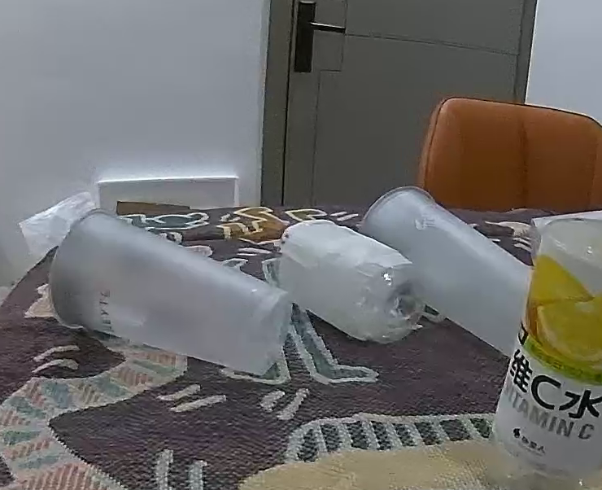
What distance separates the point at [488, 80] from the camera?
1929 millimetres, roughly.
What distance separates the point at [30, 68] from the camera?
1730 millimetres, roughly.
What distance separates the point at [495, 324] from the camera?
394 millimetres, roughly.
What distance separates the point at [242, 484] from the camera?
264 millimetres, roughly.
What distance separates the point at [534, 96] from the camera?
1893 millimetres, roughly.
